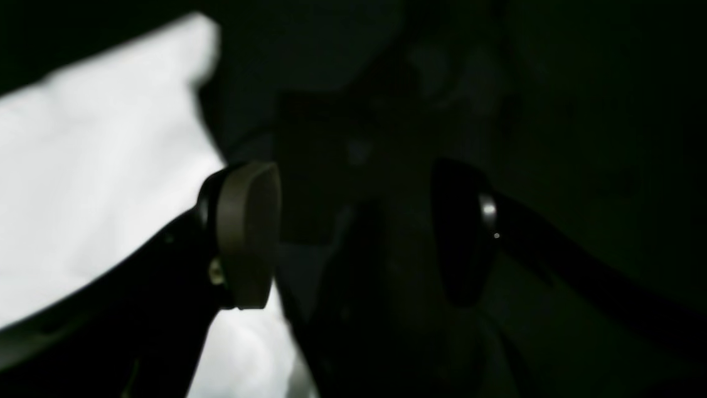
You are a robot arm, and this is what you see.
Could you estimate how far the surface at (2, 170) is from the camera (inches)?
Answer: 6.3 inches from the camera.
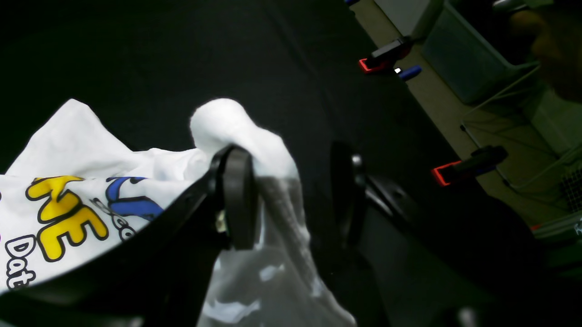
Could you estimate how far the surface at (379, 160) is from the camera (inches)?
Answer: 14.3 inches from the camera.
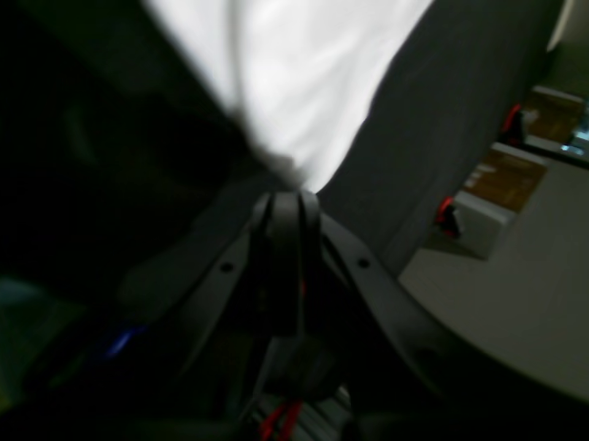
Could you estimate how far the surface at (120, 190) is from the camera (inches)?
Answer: 4.8 inches from the camera.
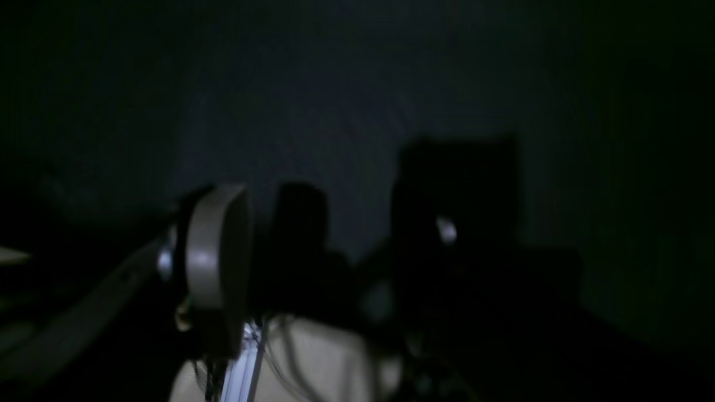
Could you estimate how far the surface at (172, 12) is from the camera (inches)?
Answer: 6.4 inches from the camera.
